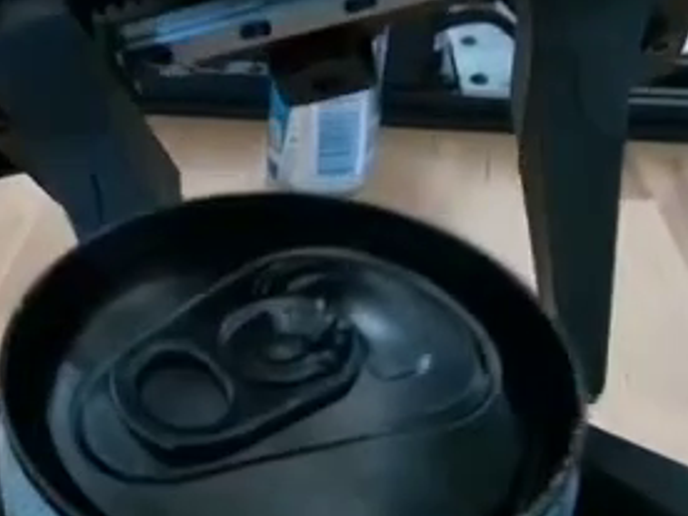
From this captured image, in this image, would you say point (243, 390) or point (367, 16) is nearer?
point (243, 390)

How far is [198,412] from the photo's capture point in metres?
0.082

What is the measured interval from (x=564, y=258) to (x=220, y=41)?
73 millimetres

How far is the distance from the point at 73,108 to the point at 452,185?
290 mm

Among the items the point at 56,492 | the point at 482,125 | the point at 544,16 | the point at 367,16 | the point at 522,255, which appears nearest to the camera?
the point at 56,492

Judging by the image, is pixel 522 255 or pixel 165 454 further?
pixel 522 255

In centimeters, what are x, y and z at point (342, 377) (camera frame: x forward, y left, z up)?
(8.5, 0.0, -1.2)

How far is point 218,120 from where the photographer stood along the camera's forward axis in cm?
45.3

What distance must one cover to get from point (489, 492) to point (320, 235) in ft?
0.120

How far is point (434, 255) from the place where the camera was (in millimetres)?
99

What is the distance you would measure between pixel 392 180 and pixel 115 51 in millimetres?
276

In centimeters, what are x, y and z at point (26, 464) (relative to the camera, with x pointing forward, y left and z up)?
(7.1, 3.0, -2.0)

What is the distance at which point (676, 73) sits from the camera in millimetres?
492

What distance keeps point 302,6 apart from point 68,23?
0.043 m

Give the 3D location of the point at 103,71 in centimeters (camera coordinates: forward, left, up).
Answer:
(13.6, 4.1, 3.2)

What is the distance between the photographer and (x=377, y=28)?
6.43 inches

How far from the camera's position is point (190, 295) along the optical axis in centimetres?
9.6

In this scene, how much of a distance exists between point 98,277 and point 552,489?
0.053 m

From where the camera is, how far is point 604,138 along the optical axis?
5.13 inches

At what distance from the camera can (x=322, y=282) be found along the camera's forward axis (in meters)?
0.095

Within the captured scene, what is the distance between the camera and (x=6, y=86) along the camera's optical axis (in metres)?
0.136

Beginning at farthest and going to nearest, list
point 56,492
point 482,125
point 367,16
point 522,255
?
point 482,125, point 522,255, point 367,16, point 56,492

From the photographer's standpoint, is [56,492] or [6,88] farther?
[6,88]
